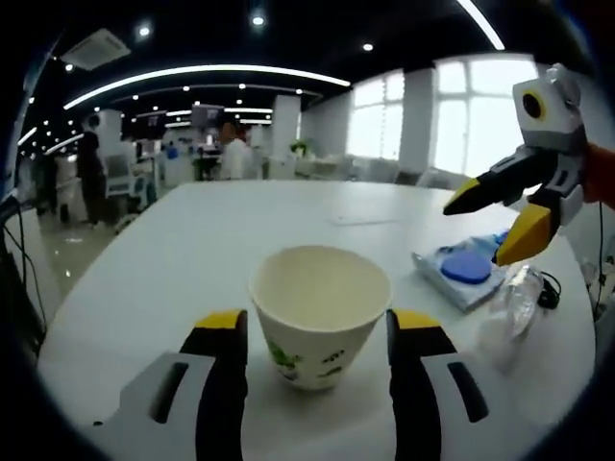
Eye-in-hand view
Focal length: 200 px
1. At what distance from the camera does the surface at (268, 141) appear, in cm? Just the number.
540
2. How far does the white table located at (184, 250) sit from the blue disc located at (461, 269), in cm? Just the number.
40
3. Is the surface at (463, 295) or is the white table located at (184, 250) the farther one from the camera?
white table located at (184, 250)
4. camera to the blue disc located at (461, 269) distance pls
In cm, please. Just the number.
23
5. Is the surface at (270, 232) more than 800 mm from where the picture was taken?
no
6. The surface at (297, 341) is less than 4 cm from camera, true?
no
